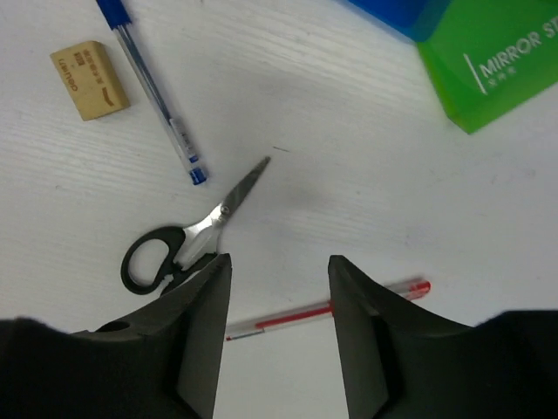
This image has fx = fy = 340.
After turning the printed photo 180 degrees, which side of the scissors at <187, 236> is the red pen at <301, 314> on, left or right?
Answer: left
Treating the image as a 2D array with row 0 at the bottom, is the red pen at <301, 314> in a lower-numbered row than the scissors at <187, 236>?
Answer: yes
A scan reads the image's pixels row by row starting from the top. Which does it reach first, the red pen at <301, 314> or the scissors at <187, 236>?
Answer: the scissors
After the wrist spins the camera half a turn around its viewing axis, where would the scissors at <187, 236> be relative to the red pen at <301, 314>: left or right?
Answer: right
